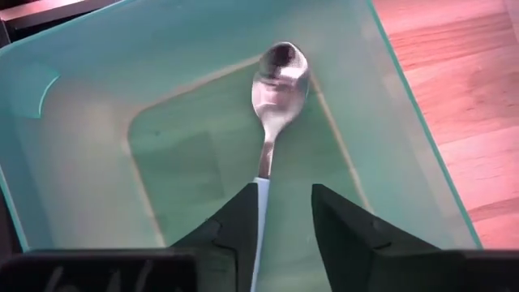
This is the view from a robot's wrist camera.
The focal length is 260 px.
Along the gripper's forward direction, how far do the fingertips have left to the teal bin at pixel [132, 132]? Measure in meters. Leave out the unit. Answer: 0.044
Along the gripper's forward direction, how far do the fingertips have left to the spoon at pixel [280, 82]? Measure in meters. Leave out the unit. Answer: 0.037
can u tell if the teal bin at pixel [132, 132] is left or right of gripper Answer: left
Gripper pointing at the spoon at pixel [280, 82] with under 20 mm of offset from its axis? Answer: No
